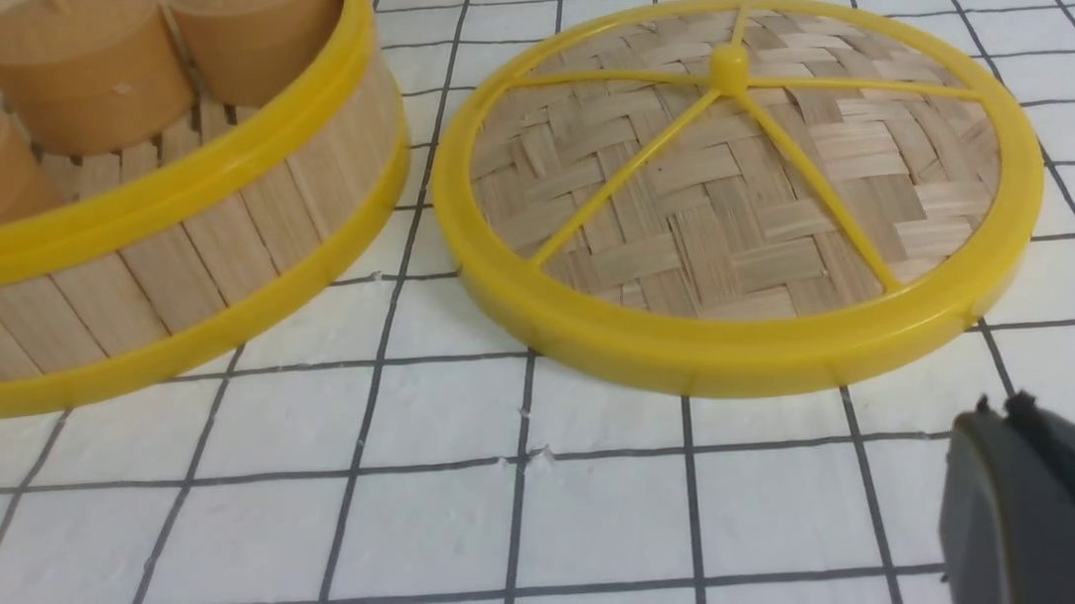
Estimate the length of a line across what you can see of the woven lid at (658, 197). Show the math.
True size ≈ 20.7 cm
Endpoints: (432, 197), (1041, 197)
Size in pixels = 1041 - 432 = 609 px
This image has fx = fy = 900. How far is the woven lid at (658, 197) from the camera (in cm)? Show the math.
Distance from the camera = focal length × true size / size in pixels = 900 × 20.7 / 609 = 30.6 cm
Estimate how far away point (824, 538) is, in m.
0.231
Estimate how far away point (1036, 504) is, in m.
0.089
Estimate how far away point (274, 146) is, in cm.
27.5
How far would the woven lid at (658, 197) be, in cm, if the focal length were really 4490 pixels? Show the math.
Distance from the camera = focal length × true size / size in pixels = 4490 × 20.7 / 609 = 152.6 cm
